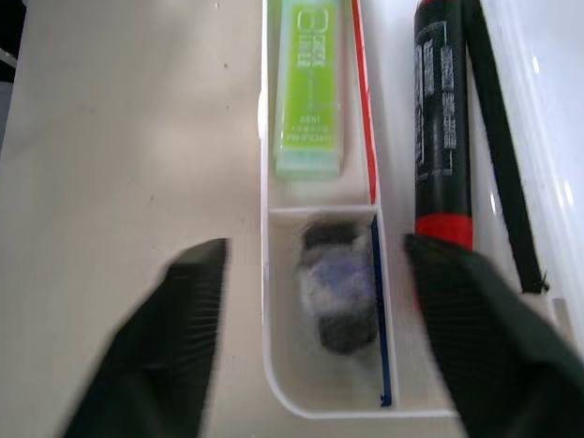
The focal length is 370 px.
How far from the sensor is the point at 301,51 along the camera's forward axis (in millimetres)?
145

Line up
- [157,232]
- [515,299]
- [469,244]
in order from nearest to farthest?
[515,299] < [469,244] < [157,232]

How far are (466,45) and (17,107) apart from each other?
20.9cm

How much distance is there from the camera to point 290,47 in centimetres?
14.7

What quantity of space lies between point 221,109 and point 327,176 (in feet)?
0.218

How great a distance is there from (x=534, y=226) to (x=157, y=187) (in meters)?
0.146

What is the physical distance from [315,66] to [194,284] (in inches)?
4.06

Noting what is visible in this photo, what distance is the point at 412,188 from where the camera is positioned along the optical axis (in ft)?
0.470

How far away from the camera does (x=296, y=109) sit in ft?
0.458

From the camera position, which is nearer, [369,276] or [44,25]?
[369,276]

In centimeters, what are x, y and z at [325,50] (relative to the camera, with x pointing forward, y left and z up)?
(14.4, -1.3, 6.6)

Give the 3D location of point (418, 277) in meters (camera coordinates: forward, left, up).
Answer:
(0.091, -0.031, -0.014)

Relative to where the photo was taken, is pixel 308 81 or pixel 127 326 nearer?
pixel 127 326

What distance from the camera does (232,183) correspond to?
0.163 meters

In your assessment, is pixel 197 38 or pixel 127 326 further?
pixel 197 38

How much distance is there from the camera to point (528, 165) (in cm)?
11.7

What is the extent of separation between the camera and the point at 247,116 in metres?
0.172

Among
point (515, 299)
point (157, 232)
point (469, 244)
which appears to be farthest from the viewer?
point (157, 232)

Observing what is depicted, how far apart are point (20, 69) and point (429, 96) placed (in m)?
0.202

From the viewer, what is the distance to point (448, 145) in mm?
125

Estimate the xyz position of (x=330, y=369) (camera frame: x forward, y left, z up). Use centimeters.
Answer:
(11.7, -1.2, -4.8)

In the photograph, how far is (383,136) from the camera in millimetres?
151

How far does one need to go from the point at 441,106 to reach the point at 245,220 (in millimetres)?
86
